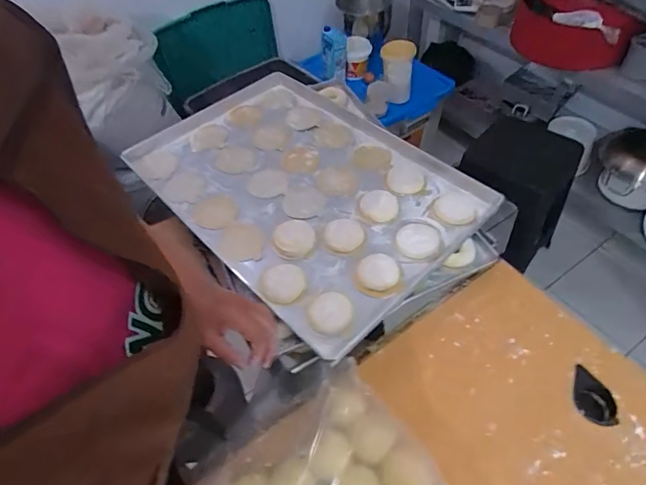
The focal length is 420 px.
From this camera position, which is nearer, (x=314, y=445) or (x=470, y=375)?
(x=314, y=445)

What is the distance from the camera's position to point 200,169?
31.94 inches

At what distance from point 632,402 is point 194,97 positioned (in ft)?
5.402

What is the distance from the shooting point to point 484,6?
5.210 feet

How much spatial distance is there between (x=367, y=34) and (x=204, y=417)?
64.46 inches

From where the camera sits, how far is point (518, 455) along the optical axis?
513mm

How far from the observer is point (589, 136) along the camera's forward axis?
160.9cm

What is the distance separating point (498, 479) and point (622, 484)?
0.467 feet

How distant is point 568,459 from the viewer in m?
0.509

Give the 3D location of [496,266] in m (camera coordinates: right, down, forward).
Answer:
(0.278, 0.039, 0.669)

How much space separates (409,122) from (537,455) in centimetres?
125.7

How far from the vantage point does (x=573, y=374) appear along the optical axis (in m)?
0.567

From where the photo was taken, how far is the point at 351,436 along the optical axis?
0.519 m

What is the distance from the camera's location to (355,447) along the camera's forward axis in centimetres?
51.3

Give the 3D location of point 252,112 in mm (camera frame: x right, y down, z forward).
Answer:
(-156, -289, 925)

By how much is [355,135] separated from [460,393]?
52.5cm

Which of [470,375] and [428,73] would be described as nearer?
[470,375]

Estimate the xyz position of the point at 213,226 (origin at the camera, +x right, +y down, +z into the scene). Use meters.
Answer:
(-0.187, -0.027, 0.714)

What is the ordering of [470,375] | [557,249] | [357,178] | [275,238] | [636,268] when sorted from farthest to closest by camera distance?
[557,249] → [636,268] → [357,178] → [275,238] → [470,375]

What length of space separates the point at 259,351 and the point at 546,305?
433mm

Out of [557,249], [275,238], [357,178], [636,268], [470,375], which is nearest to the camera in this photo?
[470,375]

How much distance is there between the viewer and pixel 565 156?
1.345 meters

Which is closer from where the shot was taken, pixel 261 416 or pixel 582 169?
pixel 261 416
